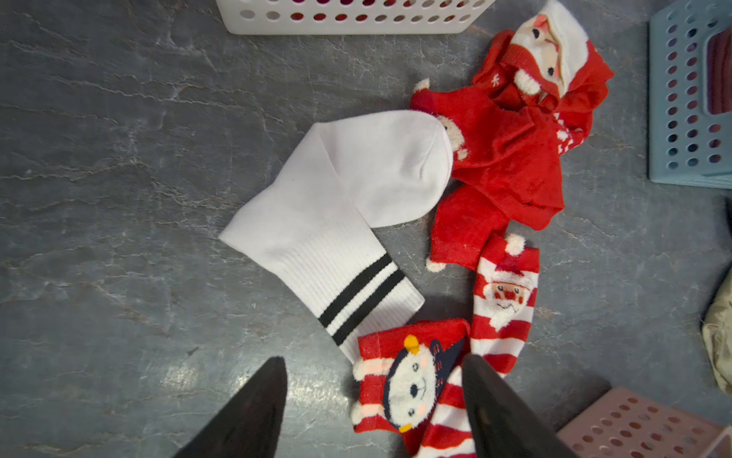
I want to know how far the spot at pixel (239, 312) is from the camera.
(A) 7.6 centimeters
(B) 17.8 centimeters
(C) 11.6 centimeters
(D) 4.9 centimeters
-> (B) 17.8 centimeters
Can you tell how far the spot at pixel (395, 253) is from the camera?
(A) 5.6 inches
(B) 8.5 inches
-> (B) 8.5 inches
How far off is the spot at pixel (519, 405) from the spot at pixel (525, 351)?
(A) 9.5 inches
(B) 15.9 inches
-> (A) 9.5 inches
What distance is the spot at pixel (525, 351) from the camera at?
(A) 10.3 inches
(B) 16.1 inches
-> (A) 10.3 inches
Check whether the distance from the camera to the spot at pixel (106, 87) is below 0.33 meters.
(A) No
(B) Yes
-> (B) Yes
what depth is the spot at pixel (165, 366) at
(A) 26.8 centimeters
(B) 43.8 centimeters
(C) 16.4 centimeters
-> (C) 16.4 centimeters
